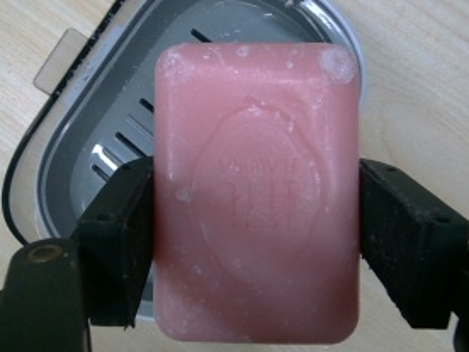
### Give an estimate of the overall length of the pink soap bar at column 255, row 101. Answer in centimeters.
approx. 7.0 centimeters

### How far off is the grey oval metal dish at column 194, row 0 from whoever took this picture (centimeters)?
approx. 13.4 centimeters

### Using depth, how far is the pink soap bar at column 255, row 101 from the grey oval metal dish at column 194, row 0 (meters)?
approx. 0.070 meters

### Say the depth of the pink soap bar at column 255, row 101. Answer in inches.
approx. 3.3 inches

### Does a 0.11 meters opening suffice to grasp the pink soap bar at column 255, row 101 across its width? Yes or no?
yes

